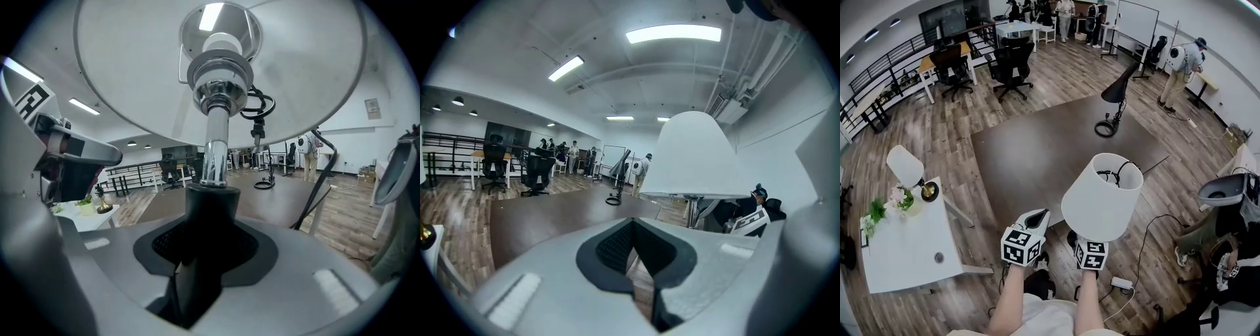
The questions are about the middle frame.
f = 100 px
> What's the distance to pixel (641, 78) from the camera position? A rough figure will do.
Roughly 2.0 metres.
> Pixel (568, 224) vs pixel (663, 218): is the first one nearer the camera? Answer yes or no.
Yes.
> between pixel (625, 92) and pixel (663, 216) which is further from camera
Pixel (625, 92).
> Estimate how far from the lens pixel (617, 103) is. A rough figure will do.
Roughly 3.3 metres.
